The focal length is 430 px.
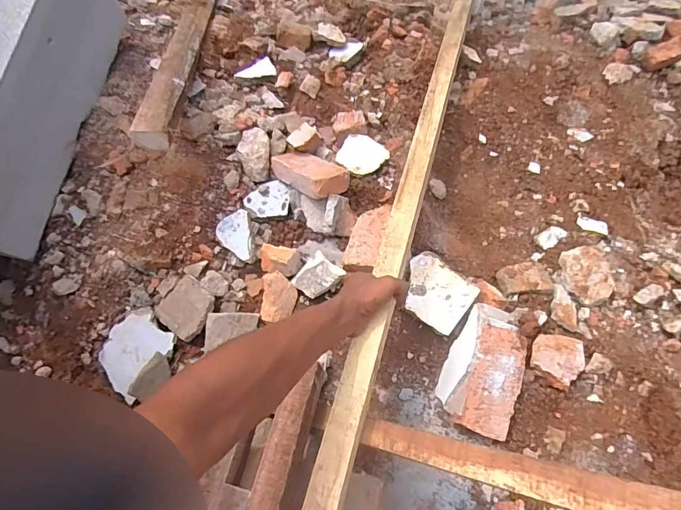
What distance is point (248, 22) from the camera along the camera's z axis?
3.687 ft

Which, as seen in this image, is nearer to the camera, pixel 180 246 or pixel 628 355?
pixel 628 355

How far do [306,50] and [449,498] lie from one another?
1004 millimetres

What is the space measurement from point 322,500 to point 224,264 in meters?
0.495

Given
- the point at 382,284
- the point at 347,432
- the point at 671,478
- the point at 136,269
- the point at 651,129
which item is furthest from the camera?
the point at 651,129

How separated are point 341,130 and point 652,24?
34.39 inches

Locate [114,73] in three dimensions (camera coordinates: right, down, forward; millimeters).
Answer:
(-496, -398, 944)

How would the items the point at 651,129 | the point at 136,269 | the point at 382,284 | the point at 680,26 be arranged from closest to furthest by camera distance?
the point at 382,284
the point at 136,269
the point at 651,129
the point at 680,26

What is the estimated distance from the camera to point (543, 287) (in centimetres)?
74.5

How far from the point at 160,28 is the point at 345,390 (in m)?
1.016

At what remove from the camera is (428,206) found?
849 millimetres

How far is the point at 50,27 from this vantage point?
799mm

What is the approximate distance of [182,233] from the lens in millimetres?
860

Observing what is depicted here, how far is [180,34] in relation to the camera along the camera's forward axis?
0.973 metres

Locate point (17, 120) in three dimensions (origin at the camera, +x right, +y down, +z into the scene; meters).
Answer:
(-0.563, -0.234, 0.750)

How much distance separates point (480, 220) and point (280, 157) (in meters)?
0.426

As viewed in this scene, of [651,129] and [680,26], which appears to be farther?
[680,26]

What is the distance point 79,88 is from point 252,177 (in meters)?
0.408

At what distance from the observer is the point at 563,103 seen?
970mm

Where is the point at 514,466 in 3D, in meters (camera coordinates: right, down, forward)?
(0.169, 0.206, 0.418)

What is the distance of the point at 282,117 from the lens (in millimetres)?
937

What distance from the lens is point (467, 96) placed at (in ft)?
3.086

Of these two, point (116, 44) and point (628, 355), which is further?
point (116, 44)
